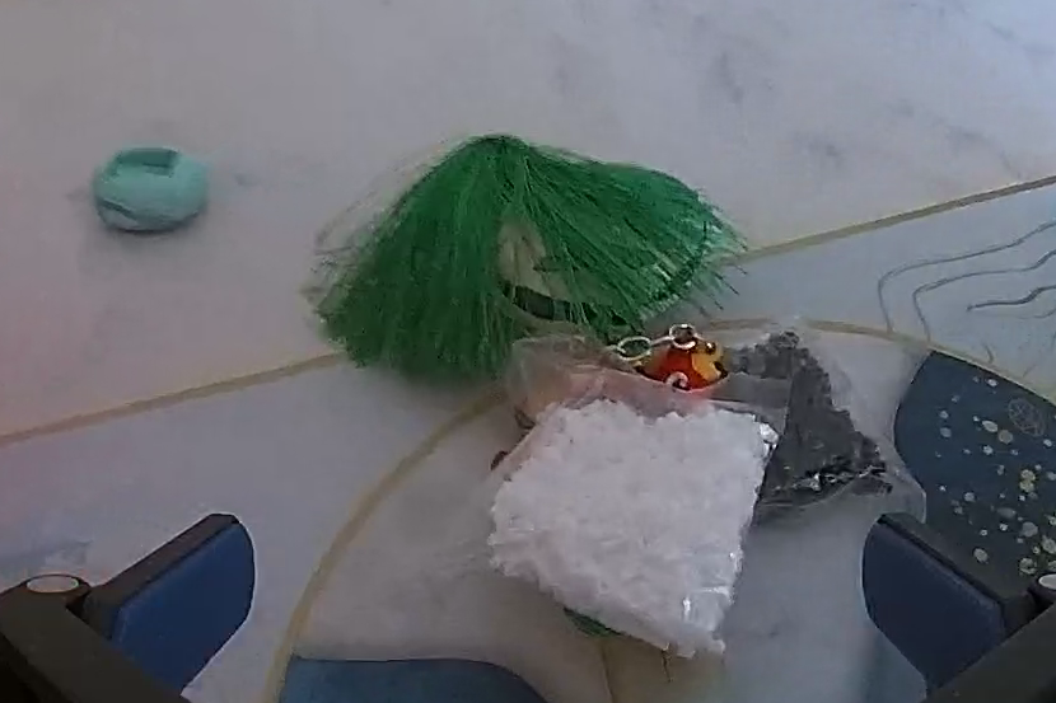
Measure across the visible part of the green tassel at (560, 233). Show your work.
Actual size ≈ 11.2 cm
Edge pixels: (317, 309), (694, 192)
Apparent size = √((694 − 317)² + (309 − 192)²) = 395 px
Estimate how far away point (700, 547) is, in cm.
18.4
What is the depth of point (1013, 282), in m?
0.290
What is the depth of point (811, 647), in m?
0.201
